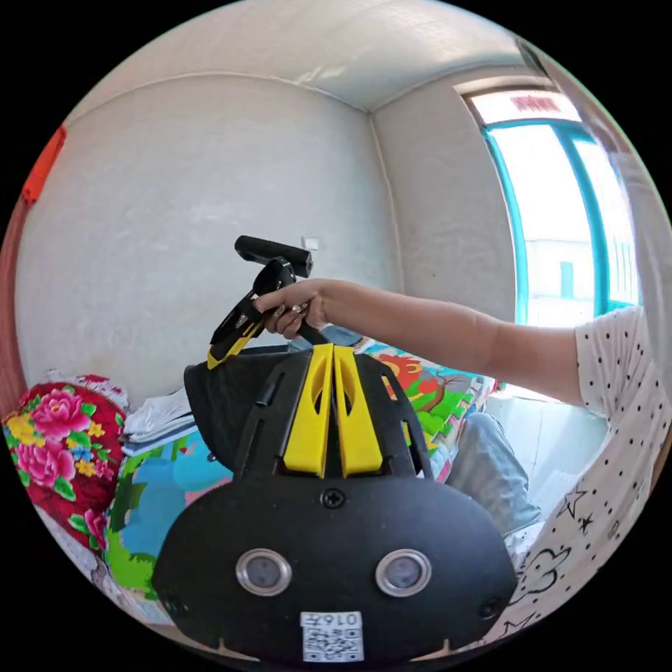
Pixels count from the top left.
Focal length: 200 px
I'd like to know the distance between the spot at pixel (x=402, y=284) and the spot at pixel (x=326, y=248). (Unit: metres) Around 1.11 m.
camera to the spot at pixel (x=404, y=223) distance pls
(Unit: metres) Around 1.91 m.
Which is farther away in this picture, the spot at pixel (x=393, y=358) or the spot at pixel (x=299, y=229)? The spot at pixel (x=299, y=229).
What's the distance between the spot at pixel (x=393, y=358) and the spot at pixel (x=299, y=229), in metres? Around 1.15 m.
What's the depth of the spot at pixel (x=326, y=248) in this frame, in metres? Around 1.52 m.
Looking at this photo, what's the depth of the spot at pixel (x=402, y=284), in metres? Around 2.21 m.
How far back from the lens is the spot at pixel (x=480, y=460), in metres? Around 0.43 m.
